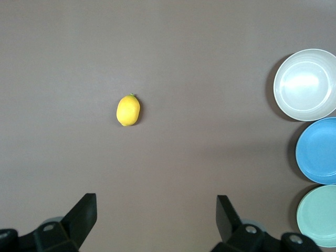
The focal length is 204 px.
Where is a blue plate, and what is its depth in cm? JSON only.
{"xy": [317, 151], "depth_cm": 59.7}
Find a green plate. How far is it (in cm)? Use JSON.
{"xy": [317, 215], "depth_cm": 61.8}
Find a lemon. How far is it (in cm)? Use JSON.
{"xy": [128, 110], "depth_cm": 55.7}
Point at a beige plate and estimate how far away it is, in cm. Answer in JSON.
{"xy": [306, 84], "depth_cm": 57.4}
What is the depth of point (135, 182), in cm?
63.8
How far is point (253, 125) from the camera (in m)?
0.603
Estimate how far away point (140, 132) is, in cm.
61.8
